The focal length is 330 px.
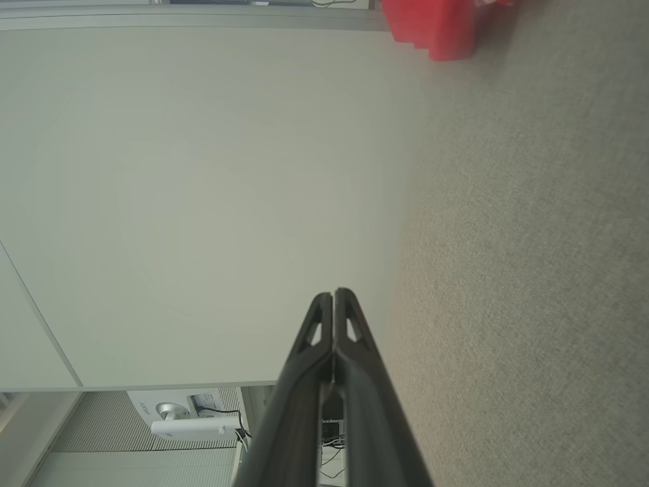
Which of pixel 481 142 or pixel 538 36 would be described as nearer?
pixel 538 36

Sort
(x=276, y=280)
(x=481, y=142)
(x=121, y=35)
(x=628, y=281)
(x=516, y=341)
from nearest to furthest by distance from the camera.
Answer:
(x=628, y=281) < (x=516, y=341) < (x=481, y=142) < (x=121, y=35) < (x=276, y=280)

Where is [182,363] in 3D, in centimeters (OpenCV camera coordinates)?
(-43.7, 37.0, 100.6)

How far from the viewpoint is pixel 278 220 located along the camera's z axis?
0.82 meters

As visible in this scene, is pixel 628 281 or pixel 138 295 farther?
pixel 138 295

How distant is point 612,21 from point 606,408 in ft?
0.57

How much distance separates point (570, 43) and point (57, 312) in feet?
3.84

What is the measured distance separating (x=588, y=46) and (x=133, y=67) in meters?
0.76

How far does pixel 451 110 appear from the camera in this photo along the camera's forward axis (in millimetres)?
296

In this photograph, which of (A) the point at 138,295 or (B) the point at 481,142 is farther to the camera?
(A) the point at 138,295

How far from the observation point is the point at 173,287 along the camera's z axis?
890mm

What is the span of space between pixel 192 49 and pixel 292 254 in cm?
47.3

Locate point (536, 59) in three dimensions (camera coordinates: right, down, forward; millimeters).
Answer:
(117, -101, 186)

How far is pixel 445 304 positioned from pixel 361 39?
0.56m

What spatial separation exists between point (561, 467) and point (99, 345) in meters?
1.14

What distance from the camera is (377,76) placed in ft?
2.23

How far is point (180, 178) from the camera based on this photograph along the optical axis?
0.77 meters

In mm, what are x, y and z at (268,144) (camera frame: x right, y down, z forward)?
(-120, -212, 742)

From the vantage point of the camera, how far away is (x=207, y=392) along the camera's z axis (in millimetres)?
1282

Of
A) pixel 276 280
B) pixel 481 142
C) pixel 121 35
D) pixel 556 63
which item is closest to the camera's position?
pixel 556 63

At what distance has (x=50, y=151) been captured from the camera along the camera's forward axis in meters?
0.73

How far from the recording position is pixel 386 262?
0.86m

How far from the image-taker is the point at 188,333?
958 millimetres
